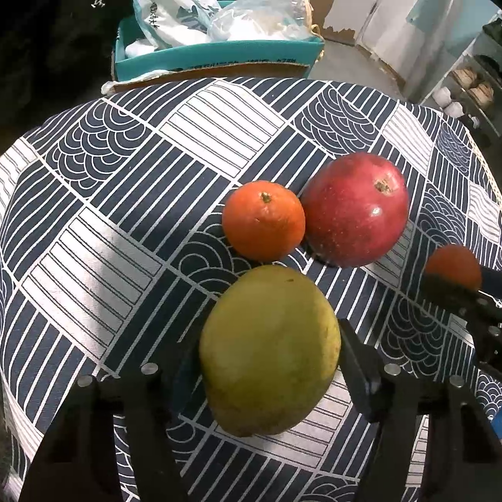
Left/right direction to push the large red pomegranate to the small tangerine: left.
For the large red pomegranate to get to the green-yellow mango, it must be dragged across the image to the left.
Vertical direction of the green-yellow mango from the small tangerine in the frame: down
the large red pomegranate is the destination; in depth from the camera, the green-yellow mango goes farther
the depth move for the green-yellow mango to reach the small tangerine, relative to the camera, is farther
In image terms, the vertical direction the green-yellow mango must move to reach the large red pomegranate is up.
